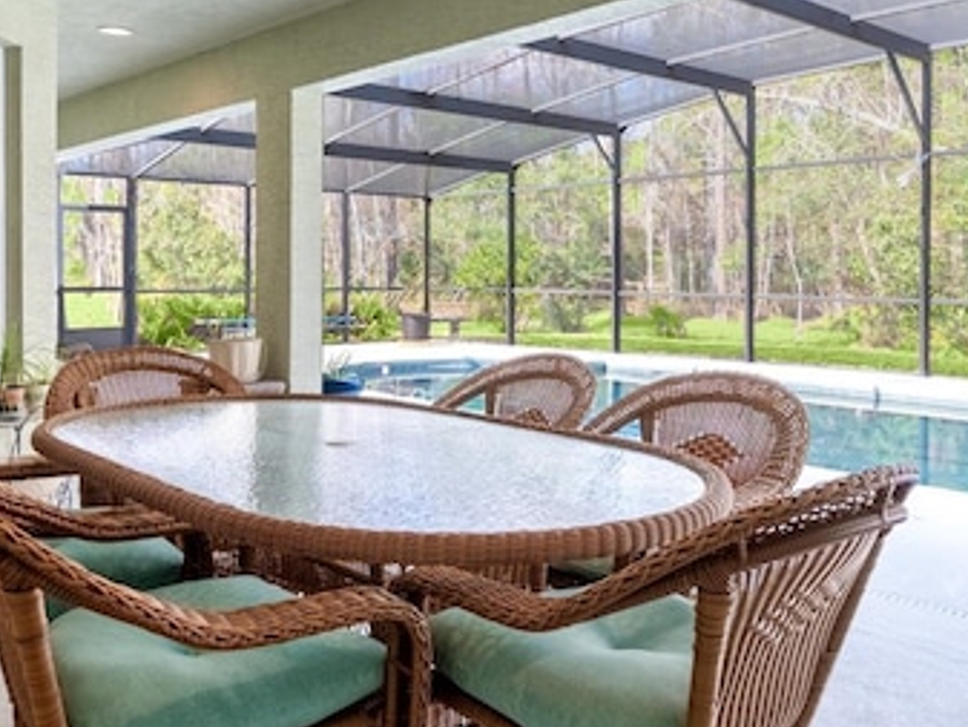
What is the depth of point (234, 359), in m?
5.57
